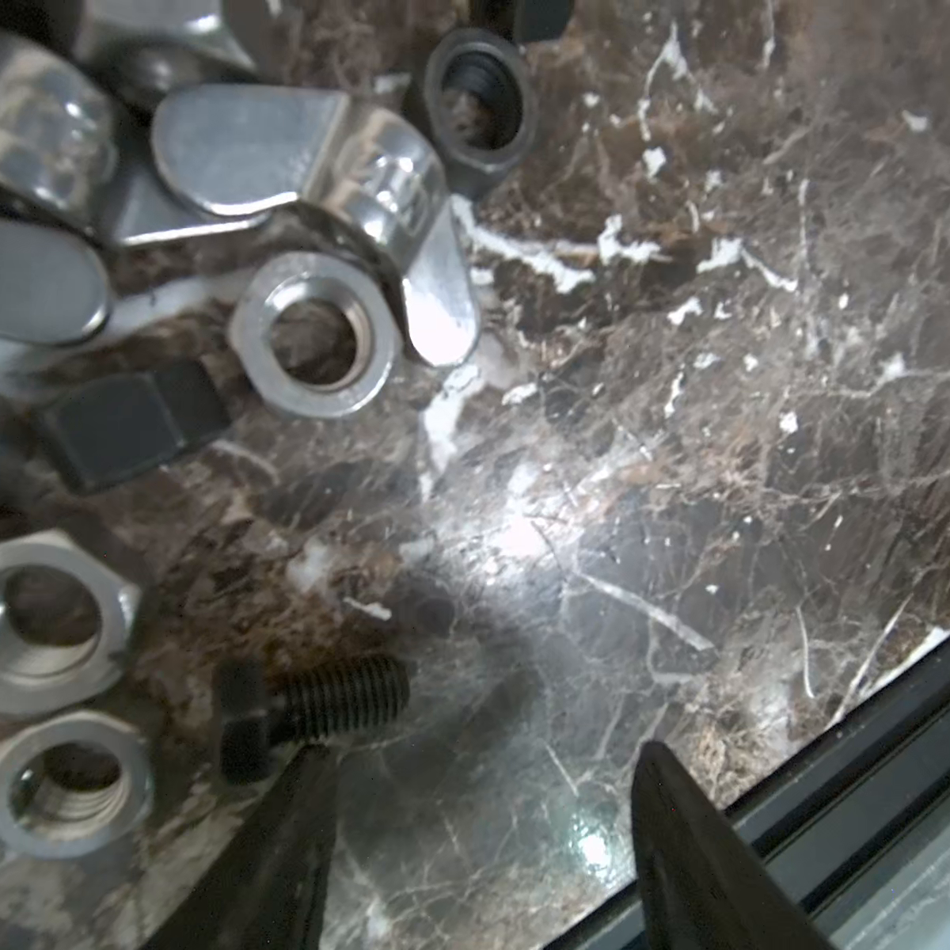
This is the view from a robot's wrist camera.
Suppose the nuts at pixel (24, 612) gets carried past the black screw at pixel (330, 707) to its far side. Would it go right or left across the image?
=> right
If you flipped this picture across its vertical axis, on which side of the nuts at pixel (24, 612) would the black screw at pixel (330, 707) be: left or right?
=> left
